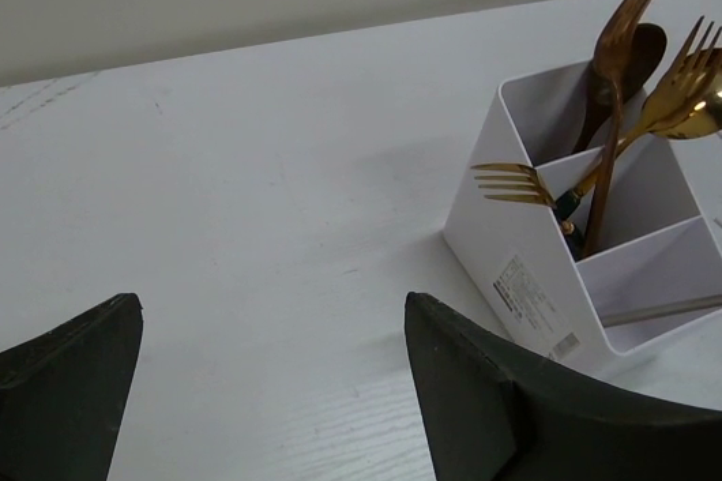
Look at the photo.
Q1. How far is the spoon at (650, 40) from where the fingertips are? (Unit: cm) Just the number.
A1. 27.9

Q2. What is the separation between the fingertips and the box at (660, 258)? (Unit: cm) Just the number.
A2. 28.7

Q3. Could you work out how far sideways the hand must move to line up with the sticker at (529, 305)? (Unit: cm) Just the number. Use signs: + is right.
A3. 15.1

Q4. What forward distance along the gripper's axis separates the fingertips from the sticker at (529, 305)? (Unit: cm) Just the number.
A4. 9.2

